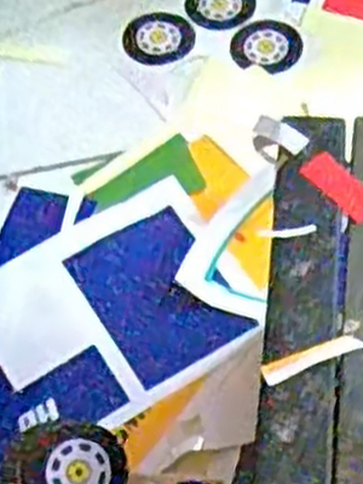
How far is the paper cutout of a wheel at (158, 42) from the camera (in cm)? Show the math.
Endpoints: (121, 39), (195, 39)
Actual span: about 6.0 cm
Span in pixels = 195 - 121 = 74 px
Focal length: about 900 px
Distance from the camera = focal length * actual span / span in pixels = 900 * 6.0 / 74 = 73.0 cm
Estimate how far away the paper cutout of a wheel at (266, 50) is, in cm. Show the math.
Endpoints: (229, 48), (303, 47)
Actual span: about 5.9 cm
Span in pixels = sqrt((303 - 229)^2 + (48 - 47)^2) = 74 px
Distance from the camera = focal length * actual span / span in pixels = 900 * 5.9 / 74 = 71.8 cm
